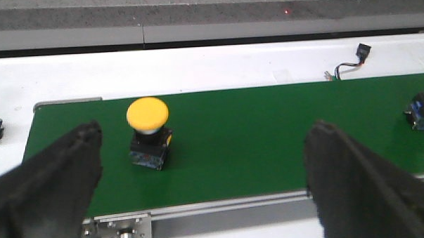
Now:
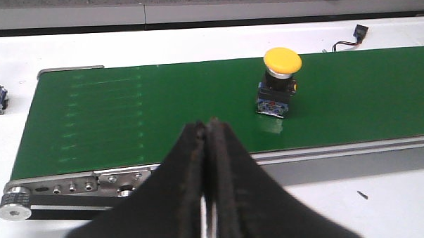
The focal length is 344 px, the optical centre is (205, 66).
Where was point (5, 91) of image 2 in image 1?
[0, 121]
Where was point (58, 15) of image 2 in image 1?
[55, 36]
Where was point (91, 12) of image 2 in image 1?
[89, 34]
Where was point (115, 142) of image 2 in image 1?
[113, 186]
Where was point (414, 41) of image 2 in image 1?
[418, 62]
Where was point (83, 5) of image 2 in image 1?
[80, 27]
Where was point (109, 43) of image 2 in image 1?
[107, 65]
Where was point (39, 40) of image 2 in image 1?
[35, 62]
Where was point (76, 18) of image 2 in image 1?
[73, 39]
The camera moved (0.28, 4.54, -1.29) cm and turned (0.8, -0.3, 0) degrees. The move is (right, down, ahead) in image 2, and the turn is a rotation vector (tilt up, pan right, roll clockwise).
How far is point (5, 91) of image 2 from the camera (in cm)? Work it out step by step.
Match in image 1: (0, 121)
Lens distortion: small
With the camera's turn undone = (0, 121) rotated by (-0.8, 0.3, 0) degrees = (2, 126)
Disparity in y = 126 - 91 = 35 px
Pixels from centre = 126 - 66 = 60 px
Depth = (focal length * move down - pixels from centre * move ahead) / disparity = (344 * 4.54 - 60 * (-1.29)) / 35 = (1561.76 - (-77.4)) / 35 = 1639.16 / 35 = 46.8 cm
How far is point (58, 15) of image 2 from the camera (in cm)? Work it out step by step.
Match in image 1: (55, 36)
Lens distortion: small
With the camera's turn undone = (55, 36) rotated by (-0.8, 0.3, 0) degrees = (57, 41)
Disparity in y = 41 - 15 = 26 px
Pixels from centre = 41 - 66 = -25 px
Depth = (focal length * move down - pixels from centre * move ahead) / disparity = (344 * 4.54 - (-25) * (-1.29)) / 26 = (1561.76 - 32.25) / 26 = 1529.51 / 26 = 58.8 cm
